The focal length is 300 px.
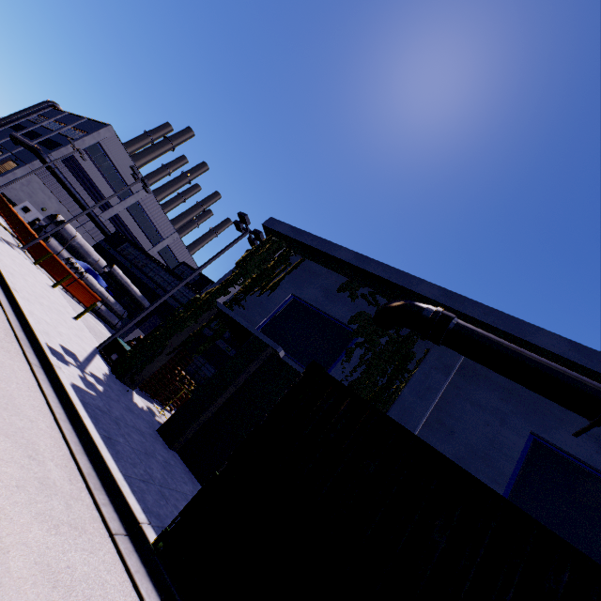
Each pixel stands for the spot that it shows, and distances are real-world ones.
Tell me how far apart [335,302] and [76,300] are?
69.2ft

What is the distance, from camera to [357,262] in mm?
13242

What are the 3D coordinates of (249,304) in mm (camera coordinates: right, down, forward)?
(-2448, 202, 14375)

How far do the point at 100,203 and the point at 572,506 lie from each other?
3078 cm

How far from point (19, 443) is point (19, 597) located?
2.56m

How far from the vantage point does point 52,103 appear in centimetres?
4797

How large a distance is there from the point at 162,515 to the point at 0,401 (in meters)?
3.63

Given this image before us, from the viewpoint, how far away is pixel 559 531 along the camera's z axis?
302 inches

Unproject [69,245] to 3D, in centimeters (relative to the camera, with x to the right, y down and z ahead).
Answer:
(-2146, -509, 2786)

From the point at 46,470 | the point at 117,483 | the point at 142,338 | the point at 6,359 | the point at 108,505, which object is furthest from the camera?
the point at 142,338

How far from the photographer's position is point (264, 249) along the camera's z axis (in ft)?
51.9

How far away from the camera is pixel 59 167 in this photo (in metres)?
34.5

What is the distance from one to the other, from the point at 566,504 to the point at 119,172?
1924 inches

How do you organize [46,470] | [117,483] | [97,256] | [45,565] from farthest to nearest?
[97,256], [117,483], [46,470], [45,565]

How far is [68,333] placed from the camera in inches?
462

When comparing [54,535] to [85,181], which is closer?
[54,535]

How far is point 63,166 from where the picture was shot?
114 feet

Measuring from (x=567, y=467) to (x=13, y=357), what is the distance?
48.1ft

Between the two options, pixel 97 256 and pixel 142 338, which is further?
pixel 97 256

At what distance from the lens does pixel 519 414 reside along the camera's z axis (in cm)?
938

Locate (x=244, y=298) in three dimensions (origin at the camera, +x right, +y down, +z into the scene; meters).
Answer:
(-2.69, -0.11, 14.48)

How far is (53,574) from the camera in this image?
342 centimetres
